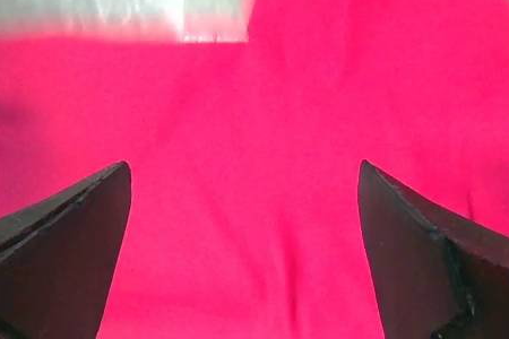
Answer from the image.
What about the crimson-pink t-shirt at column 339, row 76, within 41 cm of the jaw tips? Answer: Yes
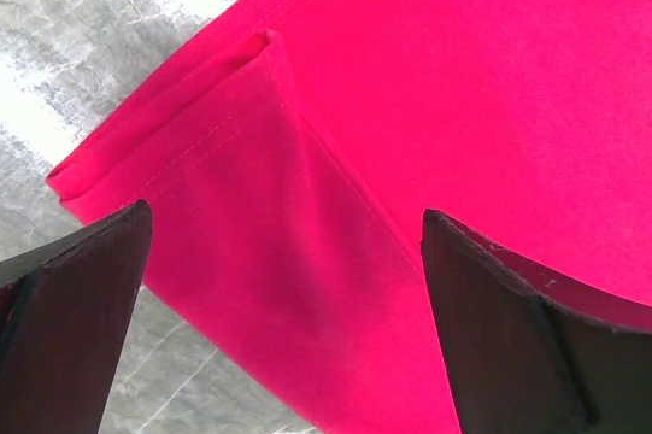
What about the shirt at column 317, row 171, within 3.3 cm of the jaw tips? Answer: No
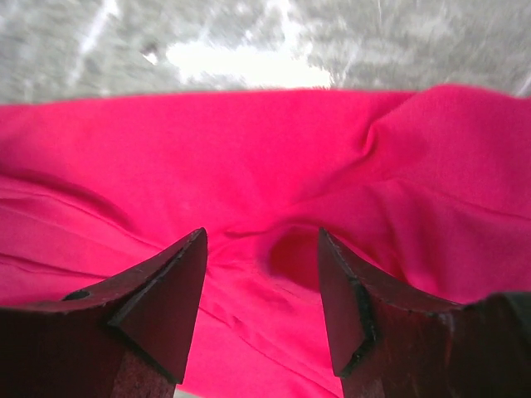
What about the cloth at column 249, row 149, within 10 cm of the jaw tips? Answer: Yes
